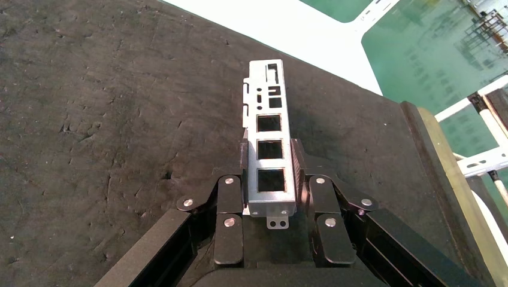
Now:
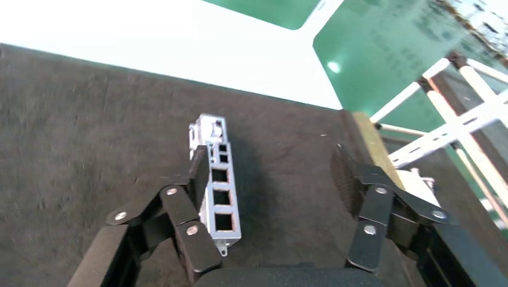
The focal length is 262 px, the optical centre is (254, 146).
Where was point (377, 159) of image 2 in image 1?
[445, 162]
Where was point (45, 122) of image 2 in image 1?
[85, 38]
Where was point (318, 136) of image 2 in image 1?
[381, 124]
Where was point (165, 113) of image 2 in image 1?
[219, 61]
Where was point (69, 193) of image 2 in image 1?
[101, 122]
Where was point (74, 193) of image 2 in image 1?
[106, 123]
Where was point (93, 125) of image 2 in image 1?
[138, 55]
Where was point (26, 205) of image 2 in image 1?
[47, 124]
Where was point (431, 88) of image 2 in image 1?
[485, 106]
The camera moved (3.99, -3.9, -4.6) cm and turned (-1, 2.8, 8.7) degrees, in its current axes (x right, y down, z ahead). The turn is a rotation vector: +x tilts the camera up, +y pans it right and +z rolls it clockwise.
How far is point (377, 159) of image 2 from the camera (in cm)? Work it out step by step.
Same point in image 1: (445, 162)
Lens distortion: small
Without the rotation = (445, 162) rotated by (1, -2.8, -8.7) degrees = (426, 130)
Shift in x = 426 − 377 = 49 px
Pixels from centre = 426 − 254 = 172 px
Depth = (focal length × move right − pixels from centre × move ahead) ÷ shift = (262 × 3.99 − 172 × (-4.6)) ÷ 49 = (1045.38 − (-791.2)) ÷ 49 = 1836.58 ÷ 49 = 37.5 cm
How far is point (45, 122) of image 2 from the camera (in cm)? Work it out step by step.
Same point in image 1: (85, 38)
Lens distortion: small
Without the rotation = (85, 38) rotated by (1, -2.8, -8.7) degrees = (49, 58)
Shift in y = 58 − 122 = -64 px
Pixels from centre = 58 − 146 = -88 px
Depth = (focal length × move down − pixels from centre × move ahead) ÷ shift = (262 × (-3.9) − (-88) × (-4.6)) ÷ (-64) = (-1021.8 − 404.8) ÷ (-64) = -1426.6 ÷ (-64) = 22.3 cm
